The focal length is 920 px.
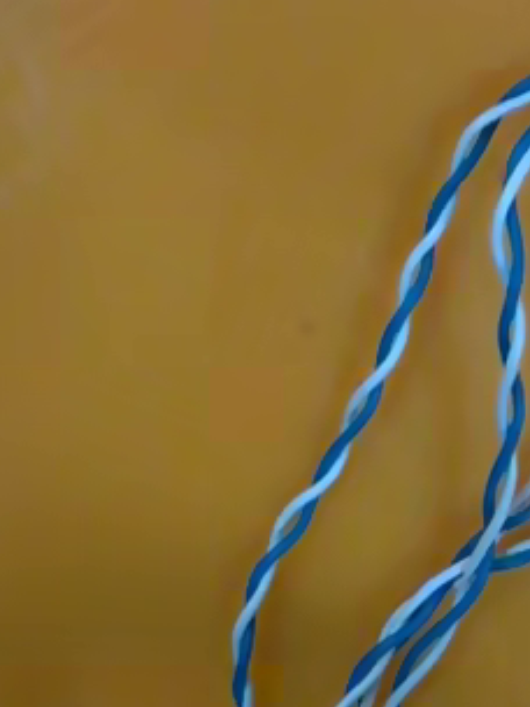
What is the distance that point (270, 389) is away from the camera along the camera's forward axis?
0.10m

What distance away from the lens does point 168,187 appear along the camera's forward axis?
0.305 ft

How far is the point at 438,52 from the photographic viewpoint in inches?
3.54

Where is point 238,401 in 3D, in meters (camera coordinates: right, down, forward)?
(-0.003, 0.005, 0.096)

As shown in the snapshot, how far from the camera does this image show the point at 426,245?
0.302ft

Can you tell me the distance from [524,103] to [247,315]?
3.4 centimetres

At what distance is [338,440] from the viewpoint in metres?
0.10

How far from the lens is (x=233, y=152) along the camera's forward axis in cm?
9.2

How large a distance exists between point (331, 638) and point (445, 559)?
15 mm

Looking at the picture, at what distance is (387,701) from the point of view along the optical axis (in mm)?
99

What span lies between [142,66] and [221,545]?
0.164 ft

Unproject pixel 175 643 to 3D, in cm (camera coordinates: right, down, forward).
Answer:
(-1.0, 3.2, 10.1)

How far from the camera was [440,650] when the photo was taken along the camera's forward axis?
9.7 cm

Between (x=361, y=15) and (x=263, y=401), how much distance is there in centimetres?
4.0

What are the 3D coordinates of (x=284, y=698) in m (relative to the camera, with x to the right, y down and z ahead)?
(0.002, 0.038, 0.101)

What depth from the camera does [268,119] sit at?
0.301 ft

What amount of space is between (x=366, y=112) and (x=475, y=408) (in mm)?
32
